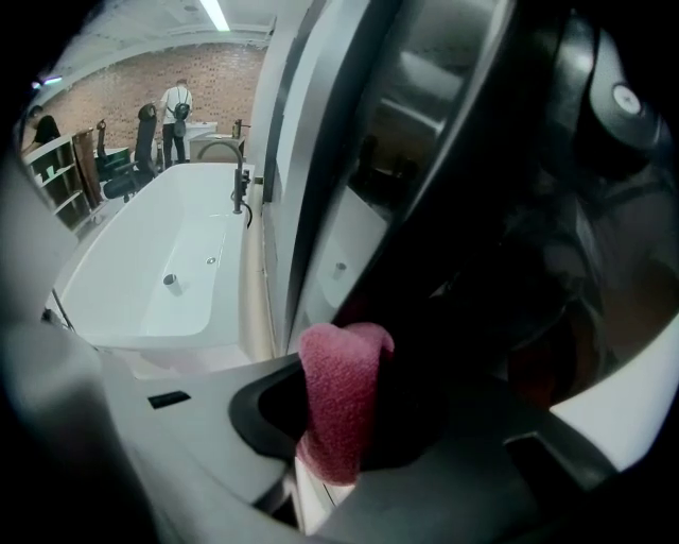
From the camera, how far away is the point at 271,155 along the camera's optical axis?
1244mm

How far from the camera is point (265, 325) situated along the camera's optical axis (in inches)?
33.86

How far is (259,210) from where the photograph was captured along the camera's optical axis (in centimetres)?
157.7

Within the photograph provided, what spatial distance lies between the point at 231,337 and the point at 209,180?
4.185 feet

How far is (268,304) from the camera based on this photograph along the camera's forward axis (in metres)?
0.923

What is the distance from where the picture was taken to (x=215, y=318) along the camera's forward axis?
327 mm

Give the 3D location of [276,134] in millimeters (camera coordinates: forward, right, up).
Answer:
(1120, -562, 1142)

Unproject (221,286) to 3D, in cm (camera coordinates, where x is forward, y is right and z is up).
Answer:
(38.8, -33.5, -5.9)

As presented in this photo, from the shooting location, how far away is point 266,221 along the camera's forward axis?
1.334 metres

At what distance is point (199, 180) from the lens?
89.5 centimetres

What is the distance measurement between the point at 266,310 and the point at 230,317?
615mm

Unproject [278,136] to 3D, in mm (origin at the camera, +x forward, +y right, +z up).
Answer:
(1129, -542, 1121)

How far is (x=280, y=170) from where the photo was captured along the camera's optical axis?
37.68 inches

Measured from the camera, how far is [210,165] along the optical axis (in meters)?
0.949
